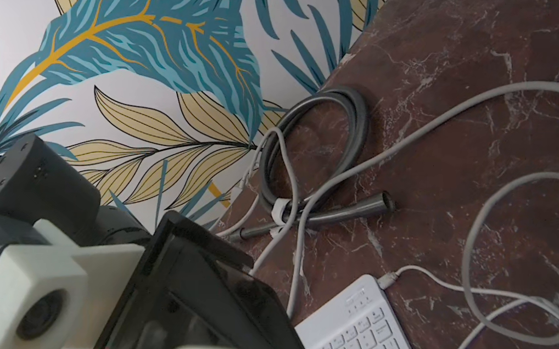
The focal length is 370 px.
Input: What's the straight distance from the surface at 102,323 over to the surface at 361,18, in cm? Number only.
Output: 69.2
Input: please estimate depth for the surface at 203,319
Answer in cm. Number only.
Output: 15.8
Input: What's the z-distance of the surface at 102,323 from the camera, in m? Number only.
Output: 0.174
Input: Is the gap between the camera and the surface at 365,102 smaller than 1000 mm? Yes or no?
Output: Yes
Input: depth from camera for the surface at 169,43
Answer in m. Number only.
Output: 0.632
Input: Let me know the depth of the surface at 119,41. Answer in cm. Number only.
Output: 60.0
